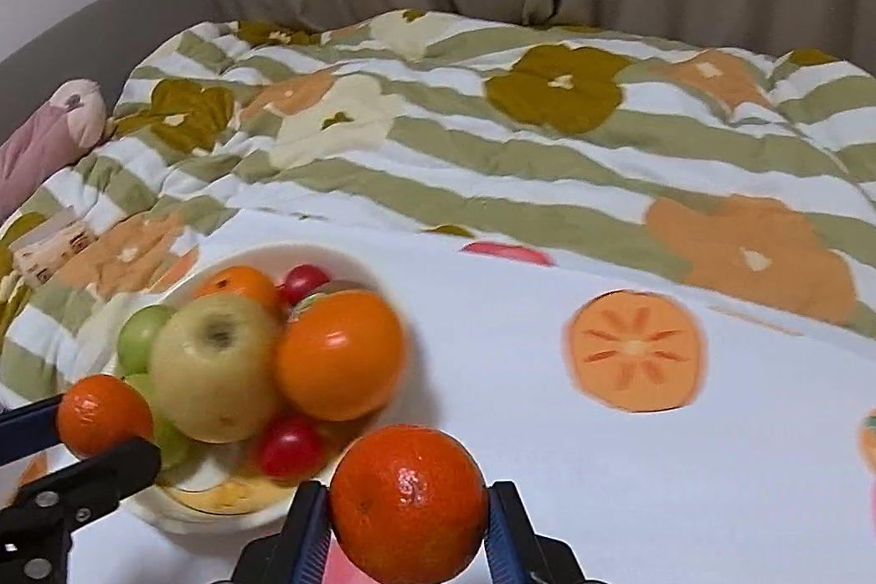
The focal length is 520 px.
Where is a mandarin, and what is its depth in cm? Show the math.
Location: (407, 490)
Edge pixels: (331, 507), (486, 507)
Size in the image = 486 - 331 = 155 px
Actual size ~ 3.4 cm
Distance from the camera = focal length * actual size / size in the image = 520 * 3.4 / 155 = 11.4 cm
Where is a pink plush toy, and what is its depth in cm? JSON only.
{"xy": [67, 123], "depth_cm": 79.5}
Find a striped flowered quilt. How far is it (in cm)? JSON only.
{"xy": [784, 184], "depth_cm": 51.5}
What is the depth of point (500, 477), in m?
0.24
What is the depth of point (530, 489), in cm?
23.1
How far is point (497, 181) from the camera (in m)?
0.68
